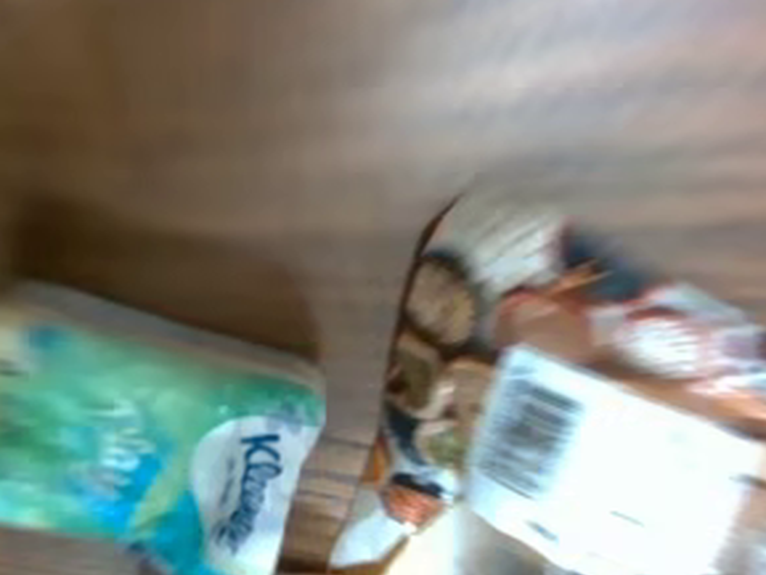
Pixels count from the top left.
the white barcode label at 610,478 - width (centimetres): 5.3
range to the white barcode label at 610,478 (centimetres): 17.3
